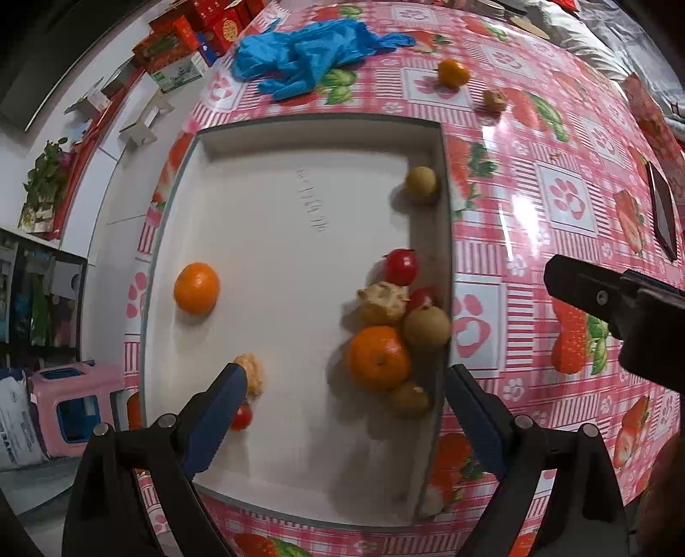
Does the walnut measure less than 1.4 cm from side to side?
No
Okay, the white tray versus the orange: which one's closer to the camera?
orange
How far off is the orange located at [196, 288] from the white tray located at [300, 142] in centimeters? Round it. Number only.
14
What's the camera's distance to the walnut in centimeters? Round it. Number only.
15
